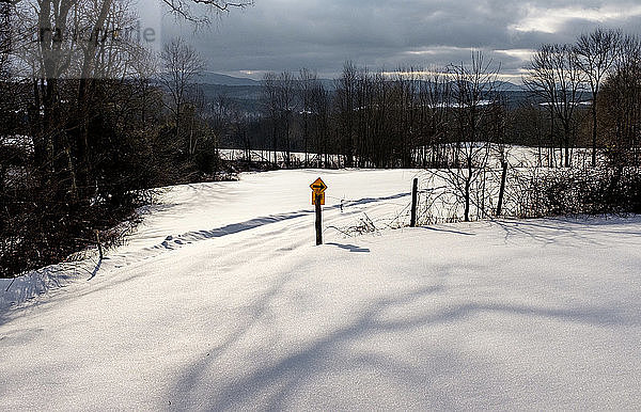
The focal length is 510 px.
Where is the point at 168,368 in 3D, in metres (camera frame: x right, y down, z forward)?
(-1.14, 1.22, 3.82)

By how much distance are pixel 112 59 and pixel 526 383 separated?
56.6 ft

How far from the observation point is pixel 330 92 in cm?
6475

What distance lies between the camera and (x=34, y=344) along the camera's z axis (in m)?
4.52

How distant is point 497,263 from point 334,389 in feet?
12.1

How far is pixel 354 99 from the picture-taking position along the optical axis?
5538cm

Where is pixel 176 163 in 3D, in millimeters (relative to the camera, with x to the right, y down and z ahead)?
(-7411, -2176, 26375)

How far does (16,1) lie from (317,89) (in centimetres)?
5358

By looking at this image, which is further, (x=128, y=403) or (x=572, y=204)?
(x=572, y=204)

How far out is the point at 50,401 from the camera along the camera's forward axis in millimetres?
3414

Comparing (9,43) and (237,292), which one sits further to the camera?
(9,43)

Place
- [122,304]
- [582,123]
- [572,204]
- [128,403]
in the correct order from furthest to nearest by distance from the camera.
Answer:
[582,123] > [572,204] > [122,304] > [128,403]

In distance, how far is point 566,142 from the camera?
36.2 metres

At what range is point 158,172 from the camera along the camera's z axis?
18984 mm

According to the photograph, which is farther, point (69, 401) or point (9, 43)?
point (9, 43)

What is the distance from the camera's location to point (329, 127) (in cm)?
6078

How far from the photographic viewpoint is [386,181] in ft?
83.2

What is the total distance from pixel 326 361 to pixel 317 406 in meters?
0.56

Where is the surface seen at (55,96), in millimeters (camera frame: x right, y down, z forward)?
(-6955, -2869, 13398)

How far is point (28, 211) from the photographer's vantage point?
349 inches

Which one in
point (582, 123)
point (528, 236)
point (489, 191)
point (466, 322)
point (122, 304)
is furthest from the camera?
point (582, 123)

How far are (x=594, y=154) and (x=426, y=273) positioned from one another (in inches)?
373

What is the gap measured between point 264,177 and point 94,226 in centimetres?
2040
